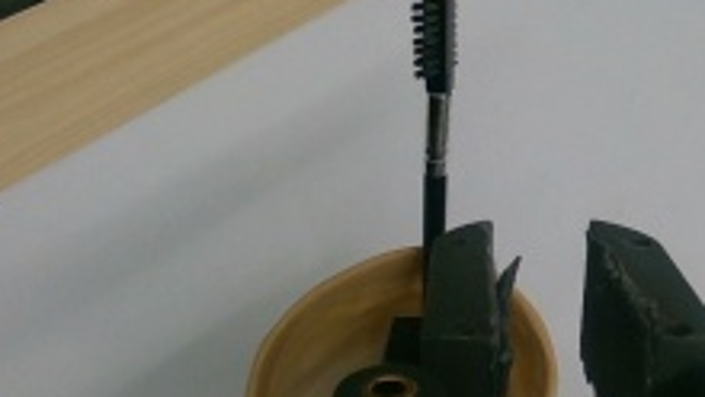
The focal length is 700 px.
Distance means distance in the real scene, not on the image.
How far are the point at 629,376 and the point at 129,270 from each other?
224 millimetres

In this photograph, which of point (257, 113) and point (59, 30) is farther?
point (59, 30)

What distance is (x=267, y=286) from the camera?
27.0cm

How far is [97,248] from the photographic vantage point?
0.914 ft

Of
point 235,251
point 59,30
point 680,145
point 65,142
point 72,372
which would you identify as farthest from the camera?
point 59,30

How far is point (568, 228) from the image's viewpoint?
0.279 m

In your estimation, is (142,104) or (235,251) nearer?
(235,251)

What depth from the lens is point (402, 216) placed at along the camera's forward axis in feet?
0.930

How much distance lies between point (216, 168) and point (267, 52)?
0.202ft

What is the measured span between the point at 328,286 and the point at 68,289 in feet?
0.429

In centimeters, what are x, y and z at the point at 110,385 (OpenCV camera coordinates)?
(-8.1, 6.4, 25.2)

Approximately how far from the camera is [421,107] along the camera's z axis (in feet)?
1.016

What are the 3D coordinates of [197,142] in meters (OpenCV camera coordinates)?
(-0.061, -0.022, 0.302)

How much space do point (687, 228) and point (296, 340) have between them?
0.185m

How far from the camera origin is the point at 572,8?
342 millimetres

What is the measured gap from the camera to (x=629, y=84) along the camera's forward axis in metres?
0.317

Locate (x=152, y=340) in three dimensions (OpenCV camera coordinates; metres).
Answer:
(-0.069, 0.051, 0.260)

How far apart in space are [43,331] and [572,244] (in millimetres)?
198

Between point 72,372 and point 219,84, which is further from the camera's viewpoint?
point 219,84

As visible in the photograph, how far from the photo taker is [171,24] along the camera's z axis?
35.9 centimetres

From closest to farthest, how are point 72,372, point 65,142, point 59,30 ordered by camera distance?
1. point 72,372
2. point 65,142
3. point 59,30

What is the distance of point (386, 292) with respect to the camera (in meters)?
0.192

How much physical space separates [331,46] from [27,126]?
0.135 m
